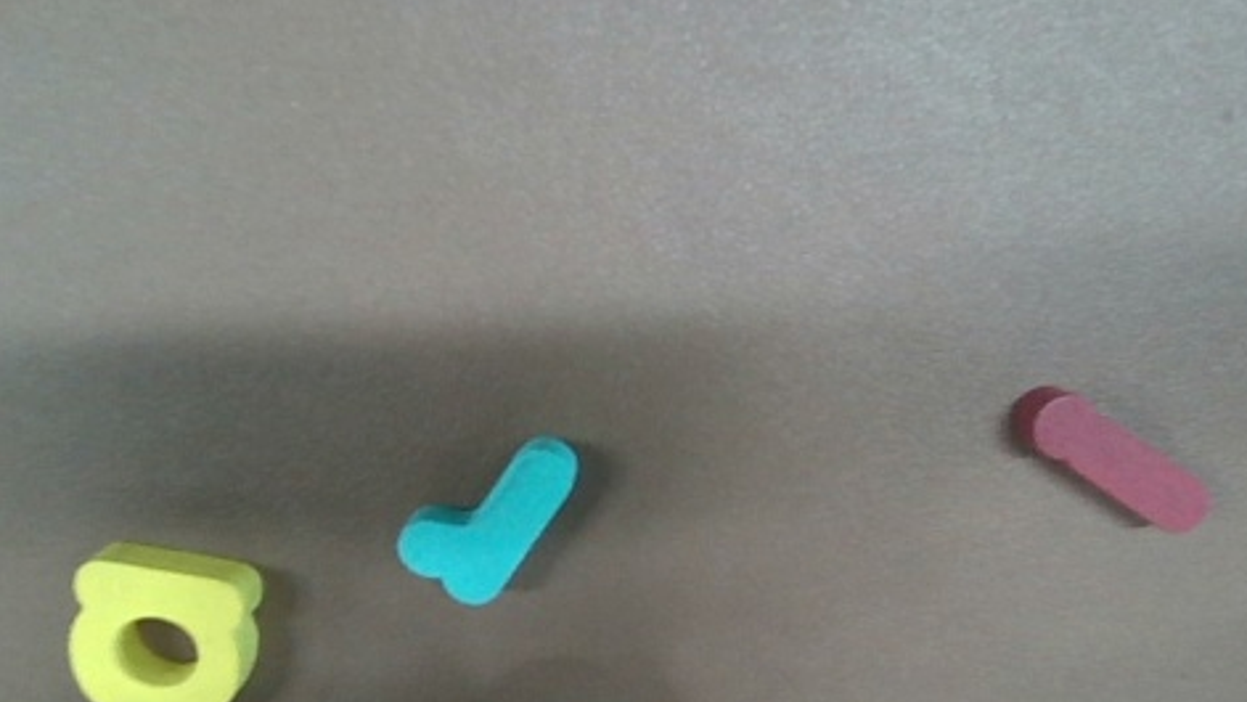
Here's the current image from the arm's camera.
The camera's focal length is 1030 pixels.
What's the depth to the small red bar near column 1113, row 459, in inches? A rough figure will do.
6 in

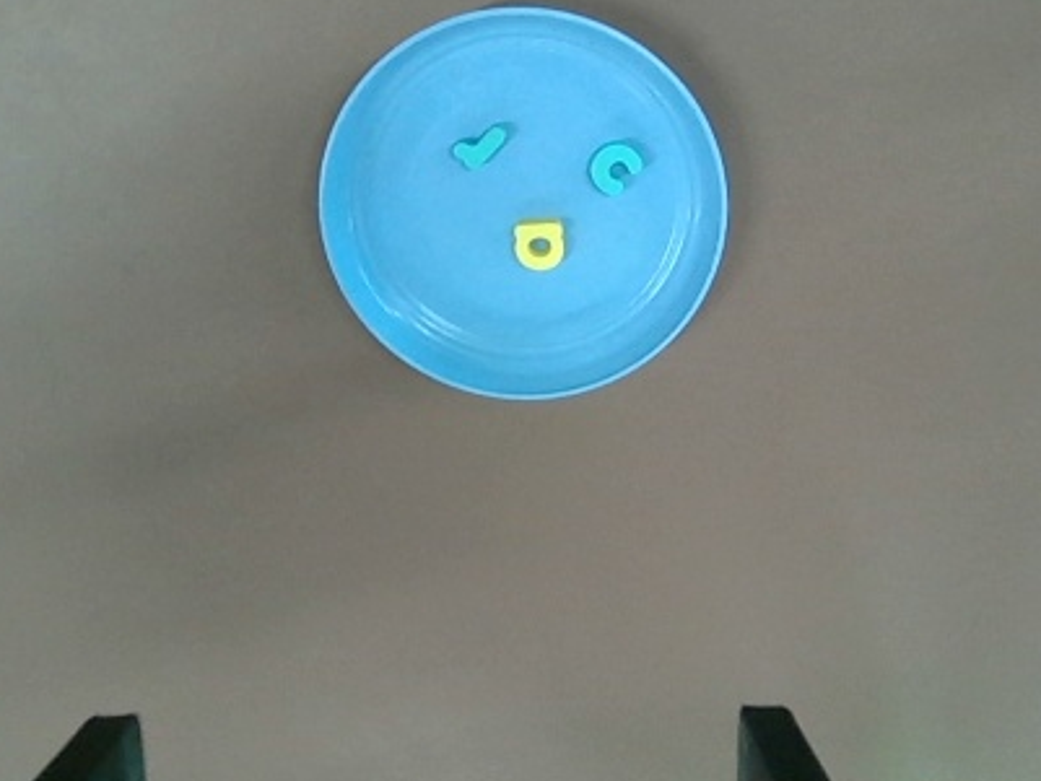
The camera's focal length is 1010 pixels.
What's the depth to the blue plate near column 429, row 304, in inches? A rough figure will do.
21 in

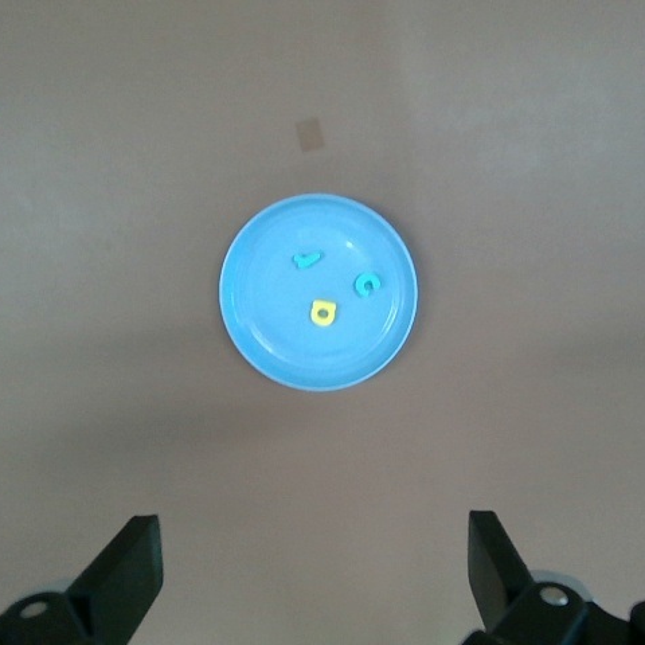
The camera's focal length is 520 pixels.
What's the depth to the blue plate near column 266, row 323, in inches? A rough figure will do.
21 in

